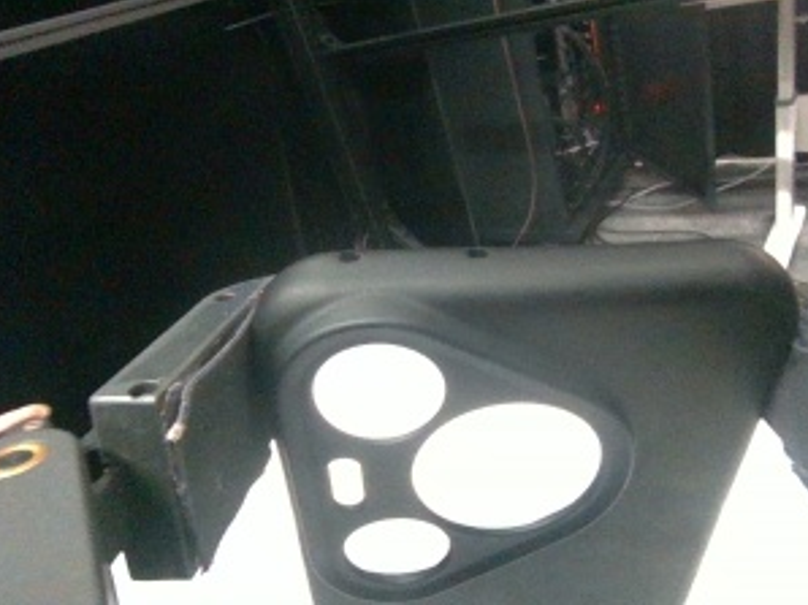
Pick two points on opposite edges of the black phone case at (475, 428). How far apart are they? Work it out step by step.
Actual size ≈ 7.2 cm
Edge pixels: (274, 435), (754, 420)
Apparent size = sqrt((754 - 274)^2 + (435 - 420)^2) = 480 px
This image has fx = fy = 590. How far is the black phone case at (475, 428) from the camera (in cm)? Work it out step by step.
Depth = focal length * actual size / apparent size = 590 * 7.2 / 480 = 8.8 cm
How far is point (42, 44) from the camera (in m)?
1.005
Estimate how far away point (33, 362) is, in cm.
101.6
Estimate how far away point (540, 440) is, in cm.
8.8
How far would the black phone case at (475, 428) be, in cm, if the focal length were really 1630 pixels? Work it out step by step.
Depth = focal length * actual size / apparent size = 1630 * 7.2 / 480 = 24.4 cm
